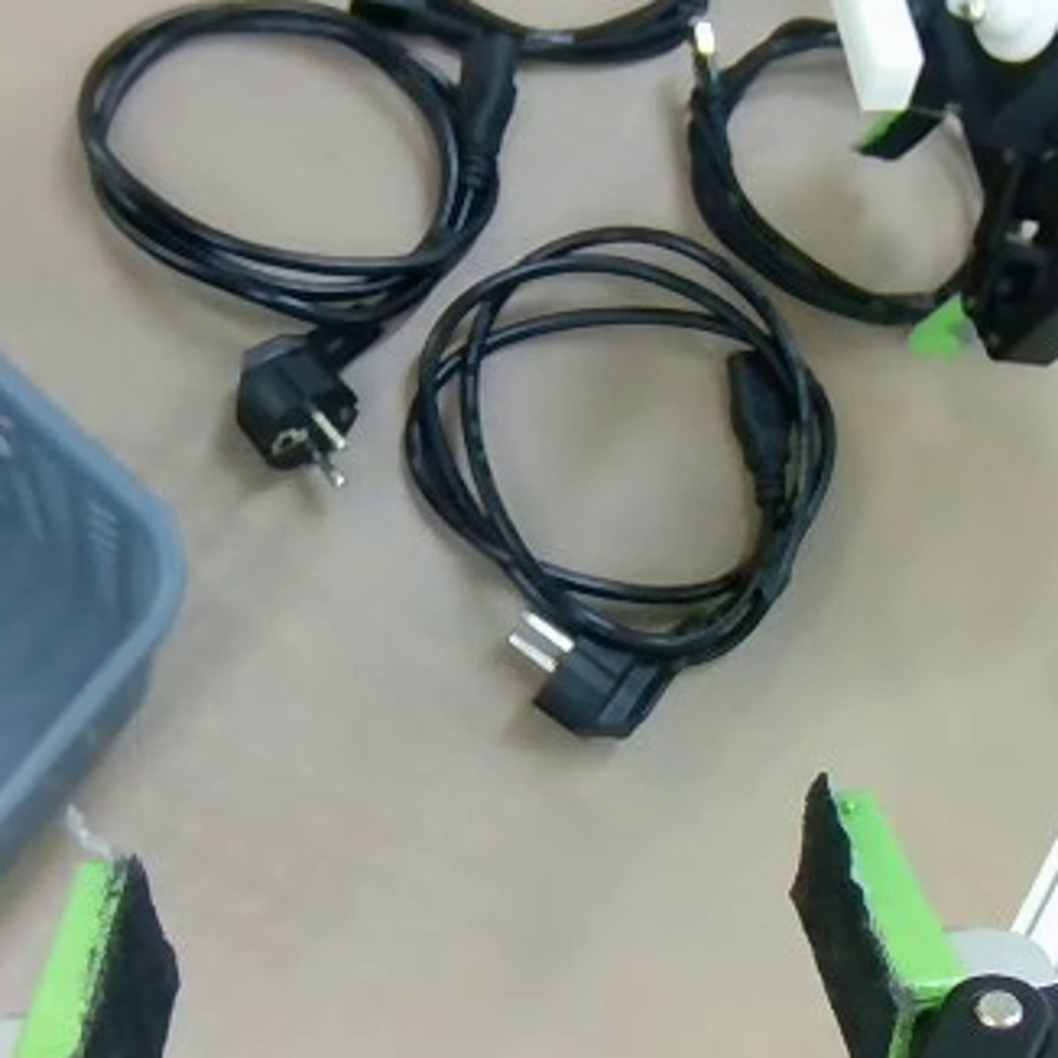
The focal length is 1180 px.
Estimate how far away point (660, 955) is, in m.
0.388
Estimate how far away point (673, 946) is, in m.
0.390
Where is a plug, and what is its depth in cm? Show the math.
Location: (598, 689)
Opposite edges: (565, 726), (596, 644)
Size in pixels = sqrt((596 - 565)^2 + (726 - 644)^2) = 88 px
Physical size: about 2.8 cm
Depth = focal length * physical size / size in pixels = 1180 * 2.8 / 88 = 37.5 cm
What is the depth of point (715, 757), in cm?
41.0
